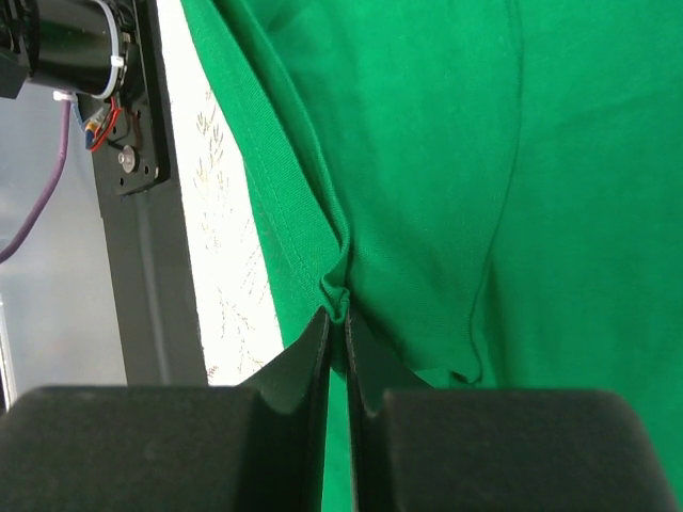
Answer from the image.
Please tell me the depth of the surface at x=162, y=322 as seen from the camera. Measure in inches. 12.4 inches.
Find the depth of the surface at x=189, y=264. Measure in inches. 11.2 inches.
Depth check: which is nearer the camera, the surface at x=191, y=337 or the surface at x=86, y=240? The surface at x=191, y=337.
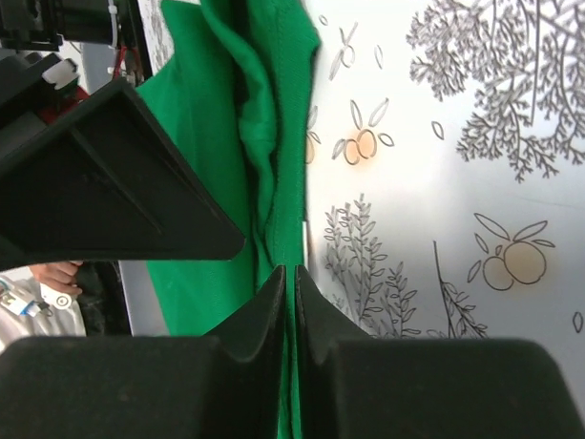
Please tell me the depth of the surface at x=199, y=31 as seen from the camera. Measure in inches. 6.6 inches.
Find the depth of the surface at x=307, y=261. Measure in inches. 6.6 inches.
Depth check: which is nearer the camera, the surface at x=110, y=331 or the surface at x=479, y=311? The surface at x=479, y=311.
